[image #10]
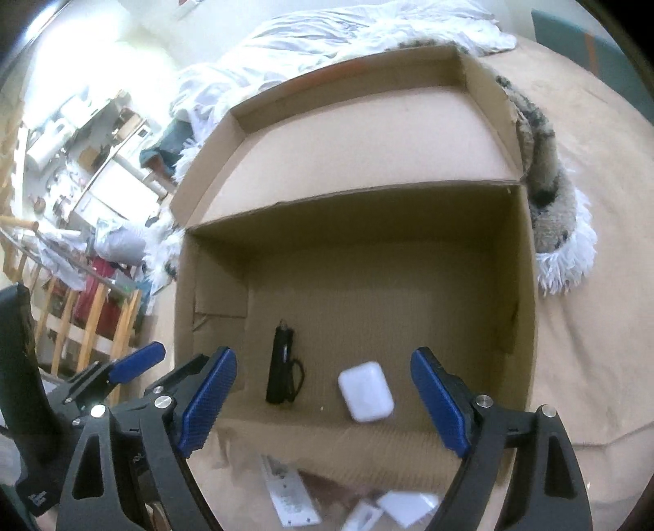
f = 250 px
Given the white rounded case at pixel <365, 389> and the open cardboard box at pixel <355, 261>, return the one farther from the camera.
open cardboard box

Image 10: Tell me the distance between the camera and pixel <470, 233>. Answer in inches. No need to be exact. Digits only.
7

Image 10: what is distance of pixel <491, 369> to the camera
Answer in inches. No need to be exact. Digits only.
6

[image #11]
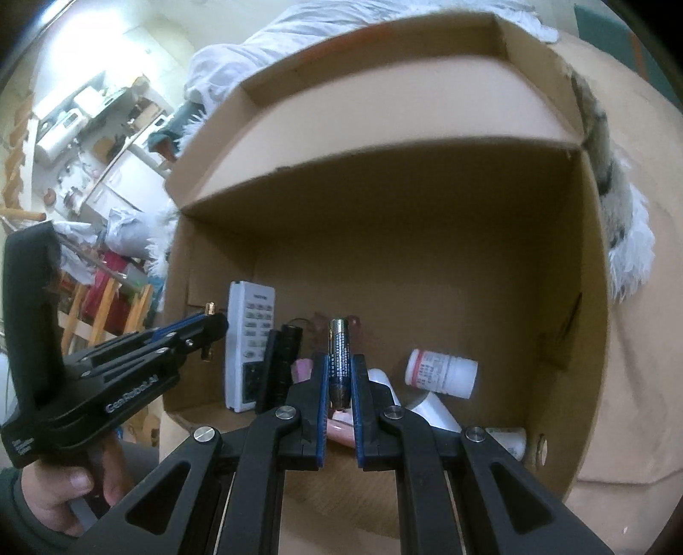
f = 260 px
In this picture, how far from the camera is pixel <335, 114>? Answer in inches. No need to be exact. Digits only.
6

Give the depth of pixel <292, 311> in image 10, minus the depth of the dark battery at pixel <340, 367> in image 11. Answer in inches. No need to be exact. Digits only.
6

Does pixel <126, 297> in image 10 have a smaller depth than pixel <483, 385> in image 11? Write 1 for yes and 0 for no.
0

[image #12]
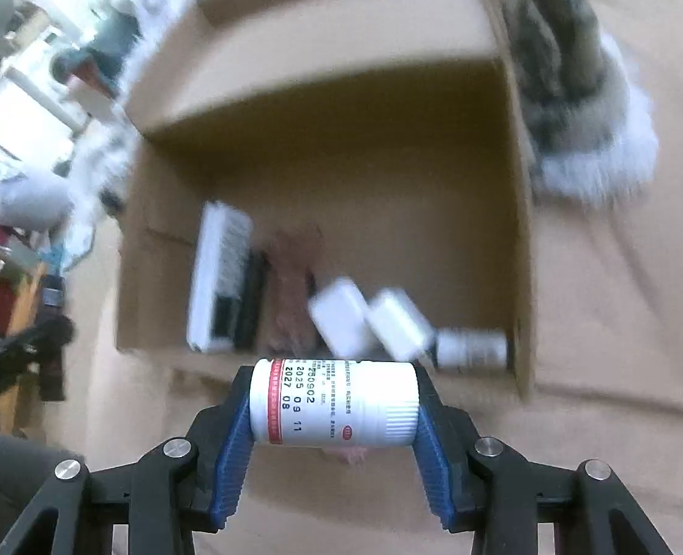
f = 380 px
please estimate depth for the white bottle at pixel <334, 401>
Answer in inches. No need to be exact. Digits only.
4

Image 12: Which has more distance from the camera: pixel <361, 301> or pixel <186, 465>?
pixel <361, 301>

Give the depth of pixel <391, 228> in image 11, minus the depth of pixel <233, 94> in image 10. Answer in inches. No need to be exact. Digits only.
-8

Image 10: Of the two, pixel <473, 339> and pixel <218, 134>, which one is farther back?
pixel <218, 134>

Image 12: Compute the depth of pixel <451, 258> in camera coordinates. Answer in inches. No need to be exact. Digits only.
10

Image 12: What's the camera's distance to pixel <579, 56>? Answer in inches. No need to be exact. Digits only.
8

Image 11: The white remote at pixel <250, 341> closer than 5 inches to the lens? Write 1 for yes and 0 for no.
0

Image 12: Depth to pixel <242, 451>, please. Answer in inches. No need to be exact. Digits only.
3

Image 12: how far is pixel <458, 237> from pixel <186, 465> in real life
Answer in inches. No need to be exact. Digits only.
9

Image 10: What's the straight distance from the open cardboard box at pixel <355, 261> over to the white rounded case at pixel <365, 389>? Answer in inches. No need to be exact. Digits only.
5

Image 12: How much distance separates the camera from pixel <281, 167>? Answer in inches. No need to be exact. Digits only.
12

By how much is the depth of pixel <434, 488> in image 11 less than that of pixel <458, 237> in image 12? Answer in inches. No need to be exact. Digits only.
8

